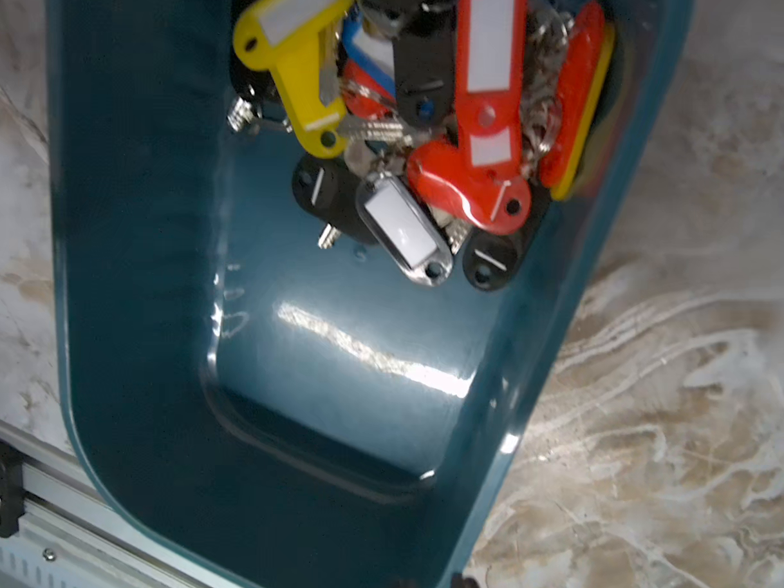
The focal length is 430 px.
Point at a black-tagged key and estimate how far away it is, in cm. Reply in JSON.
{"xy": [323, 183], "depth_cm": 18.0}
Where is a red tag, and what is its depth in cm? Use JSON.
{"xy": [482, 97], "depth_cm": 14.4}
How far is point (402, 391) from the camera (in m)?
0.20
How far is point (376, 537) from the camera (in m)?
0.20
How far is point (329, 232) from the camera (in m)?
0.19
